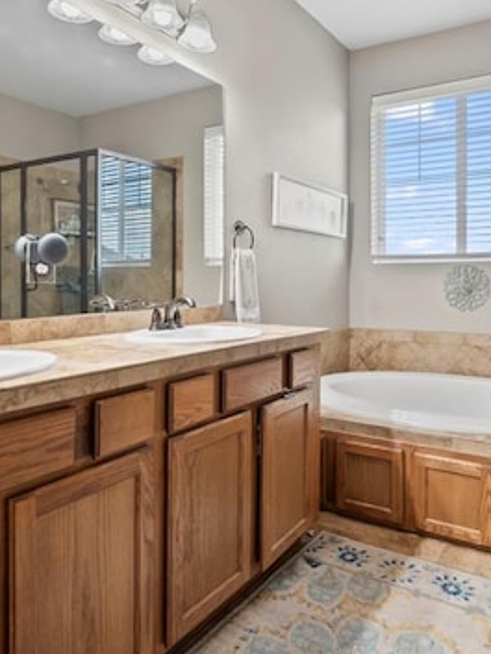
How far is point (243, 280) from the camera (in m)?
2.463
